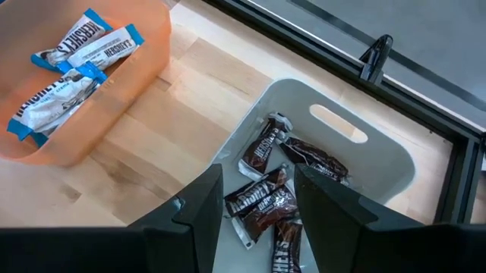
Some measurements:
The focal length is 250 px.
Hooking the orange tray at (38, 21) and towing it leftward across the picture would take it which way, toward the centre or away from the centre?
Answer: Away from the centre
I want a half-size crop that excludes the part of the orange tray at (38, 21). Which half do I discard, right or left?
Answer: Left
